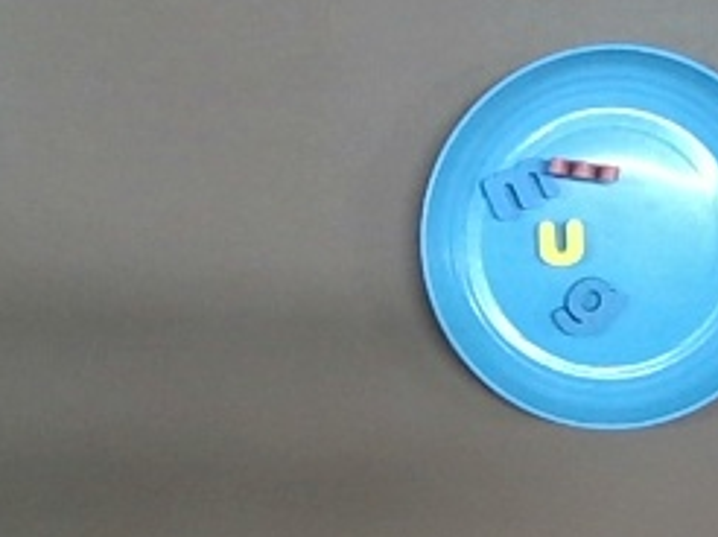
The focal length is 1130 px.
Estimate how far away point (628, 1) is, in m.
0.587
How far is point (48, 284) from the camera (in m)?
0.611
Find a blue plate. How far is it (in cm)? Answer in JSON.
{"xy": [611, 217], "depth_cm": 59.7}
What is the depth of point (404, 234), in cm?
60.5
